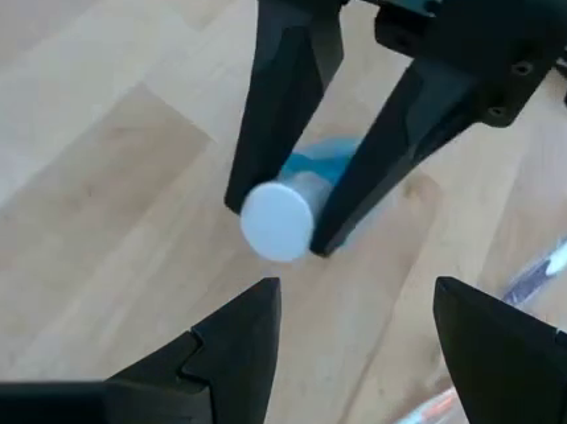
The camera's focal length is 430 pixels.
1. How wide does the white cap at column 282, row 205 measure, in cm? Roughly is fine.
A grasp on the white cap at column 282, row 205 requires a jaw opening of about 2 centimetres.
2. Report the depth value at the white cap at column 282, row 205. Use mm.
Relative to the camera, the white cap at column 282, row 205 sits at a depth of 113 millimetres.
